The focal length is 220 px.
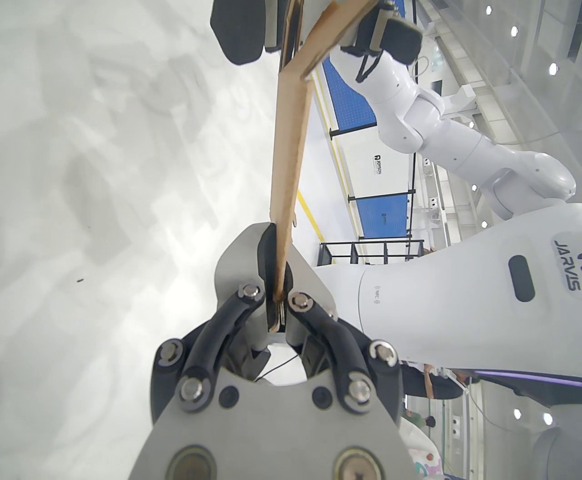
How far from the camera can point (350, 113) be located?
9.587 ft

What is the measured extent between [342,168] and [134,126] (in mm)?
3704

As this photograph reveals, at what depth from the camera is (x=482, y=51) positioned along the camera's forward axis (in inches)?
152.62

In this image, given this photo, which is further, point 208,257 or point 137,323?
point 208,257

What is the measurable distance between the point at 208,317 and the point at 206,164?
0.209 meters

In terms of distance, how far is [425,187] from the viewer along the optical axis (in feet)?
13.948

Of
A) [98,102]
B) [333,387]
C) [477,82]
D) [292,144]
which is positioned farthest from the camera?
[477,82]

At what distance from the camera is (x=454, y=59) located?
4.278 meters

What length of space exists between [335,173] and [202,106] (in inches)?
133.47

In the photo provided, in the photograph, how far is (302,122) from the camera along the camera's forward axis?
0.076m

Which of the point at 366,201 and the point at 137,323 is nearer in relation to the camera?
the point at 137,323

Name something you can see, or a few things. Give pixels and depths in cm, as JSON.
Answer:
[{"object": "cardboard sheet", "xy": [292, 150], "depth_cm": 8.5}]

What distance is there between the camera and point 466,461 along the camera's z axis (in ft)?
11.961

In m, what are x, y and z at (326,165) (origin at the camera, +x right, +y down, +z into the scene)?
(0.672, -1.084, 2.995)

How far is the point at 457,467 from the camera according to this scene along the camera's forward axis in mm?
3688

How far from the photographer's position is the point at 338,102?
288.3 centimetres

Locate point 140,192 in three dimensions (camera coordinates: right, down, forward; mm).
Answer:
(-137, -52, 213)

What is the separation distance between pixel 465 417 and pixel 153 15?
640.9 cm
